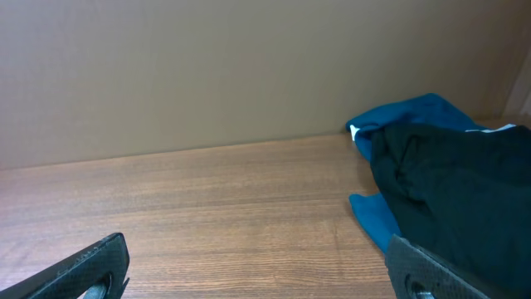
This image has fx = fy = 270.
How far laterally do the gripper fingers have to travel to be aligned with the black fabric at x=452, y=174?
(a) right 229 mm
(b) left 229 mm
a
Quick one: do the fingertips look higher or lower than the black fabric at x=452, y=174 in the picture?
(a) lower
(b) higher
a
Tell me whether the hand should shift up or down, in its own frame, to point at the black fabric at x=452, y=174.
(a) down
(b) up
a
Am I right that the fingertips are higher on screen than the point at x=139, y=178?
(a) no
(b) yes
a
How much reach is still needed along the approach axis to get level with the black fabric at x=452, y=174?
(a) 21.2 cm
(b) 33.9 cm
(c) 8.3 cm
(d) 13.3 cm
a
